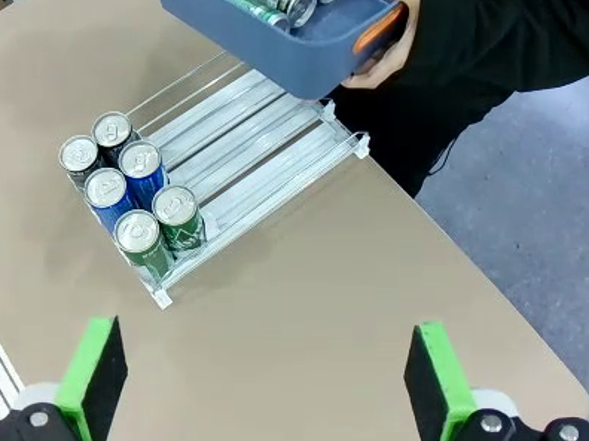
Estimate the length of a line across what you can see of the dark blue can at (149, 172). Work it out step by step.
Actual size ≈ 4.7 cm
Endpoints: (127, 182), (163, 166)
Apparent size = √((163 − 127)² + (182 − 166)²) = 39 px
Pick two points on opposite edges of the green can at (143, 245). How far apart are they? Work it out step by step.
Actual size ≈ 5.1 cm
Endpoints: (129, 260), (160, 229)
Apparent size = √((160 − 129)² + (260 − 229)²) = 44 px
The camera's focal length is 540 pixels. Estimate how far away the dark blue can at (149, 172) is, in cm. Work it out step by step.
Depth = focal length × actual size ÷ apparent size = 540 × 4.7 ÷ 39 = 65.1 cm
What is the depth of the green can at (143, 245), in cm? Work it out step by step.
Depth = focal length × actual size ÷ apparent size = 540 × 5.1 ÷ 44 = 62.6 cm
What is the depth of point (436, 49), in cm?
53.8
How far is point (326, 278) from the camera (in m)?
0.710
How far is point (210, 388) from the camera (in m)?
0.649
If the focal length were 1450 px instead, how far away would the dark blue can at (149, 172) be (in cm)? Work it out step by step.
Depth = focal length × actual size ÷ apparent size = 1450 × 4.7 ÷ 39 = 174.7 cm
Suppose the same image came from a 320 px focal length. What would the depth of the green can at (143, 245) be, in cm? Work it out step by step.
Depth = focal length × actual size ÷ apparent size = 320 × 5.1 ÷ 44 = 37.1 cm
